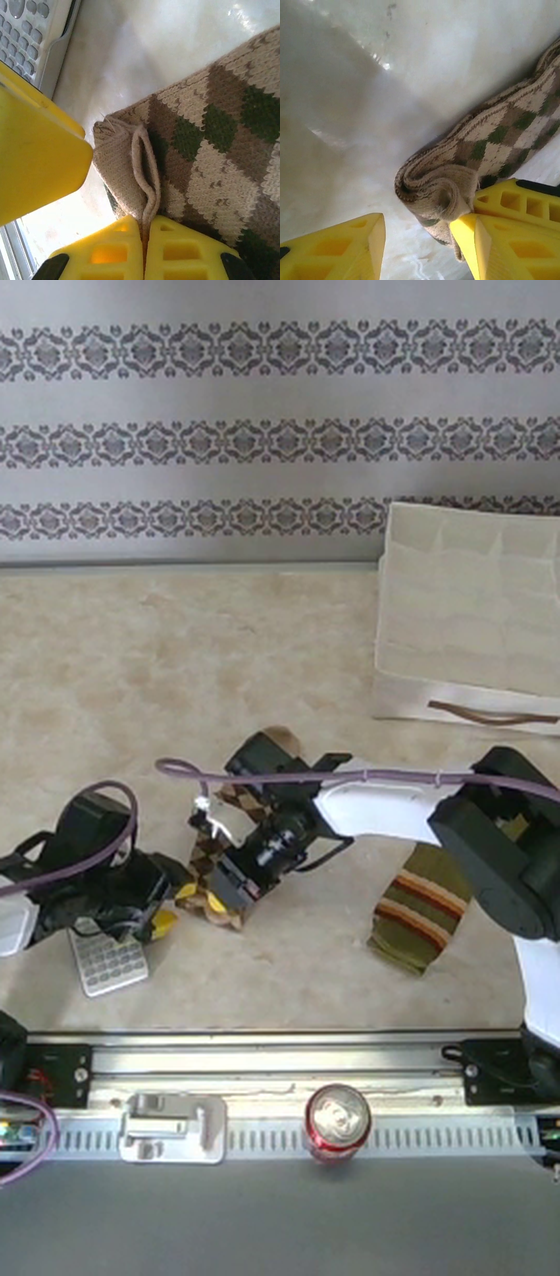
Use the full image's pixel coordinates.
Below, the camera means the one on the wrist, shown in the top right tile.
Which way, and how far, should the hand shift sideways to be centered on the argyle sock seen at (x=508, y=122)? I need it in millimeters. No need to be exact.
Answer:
37 millimeters to the right.
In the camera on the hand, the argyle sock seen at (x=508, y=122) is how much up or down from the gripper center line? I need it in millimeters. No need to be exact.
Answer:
32 millimeters up.
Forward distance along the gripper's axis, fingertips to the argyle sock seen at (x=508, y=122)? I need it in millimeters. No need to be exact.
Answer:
Approx. 34 millimeters.
